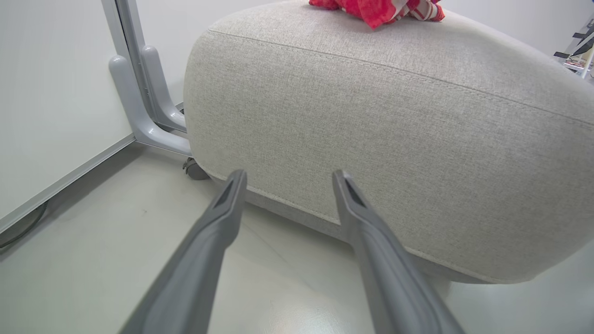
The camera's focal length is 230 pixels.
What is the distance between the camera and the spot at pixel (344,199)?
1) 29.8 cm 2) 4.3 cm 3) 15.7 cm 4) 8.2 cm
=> 4
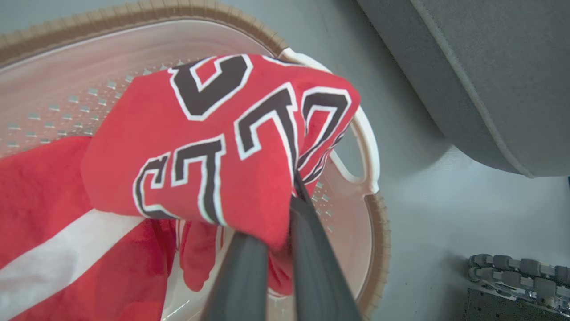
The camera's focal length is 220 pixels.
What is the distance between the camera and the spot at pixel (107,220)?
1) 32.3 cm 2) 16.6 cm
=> 2
